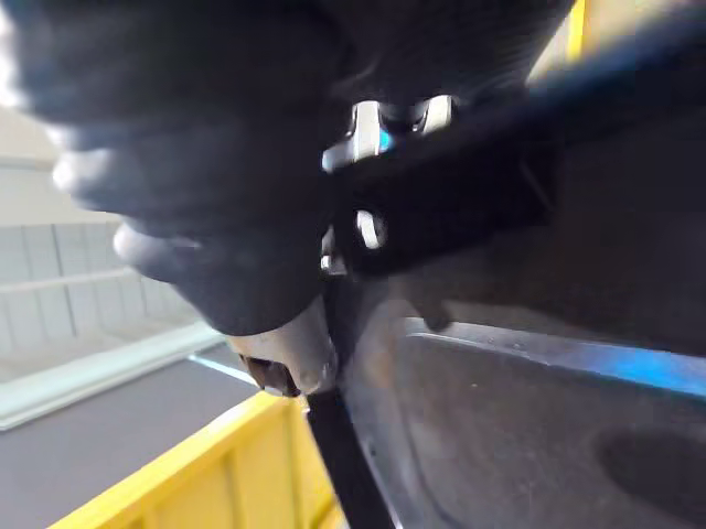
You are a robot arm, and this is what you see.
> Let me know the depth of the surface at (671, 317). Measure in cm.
About 6.2 cm.
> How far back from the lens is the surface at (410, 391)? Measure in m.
About 0.094 m.
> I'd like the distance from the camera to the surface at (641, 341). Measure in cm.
About 6.6 cm.
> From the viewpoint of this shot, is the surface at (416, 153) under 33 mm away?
No.
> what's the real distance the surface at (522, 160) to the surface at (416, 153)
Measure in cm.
About 2.1 cm.
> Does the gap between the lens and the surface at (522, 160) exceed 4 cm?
Yes.
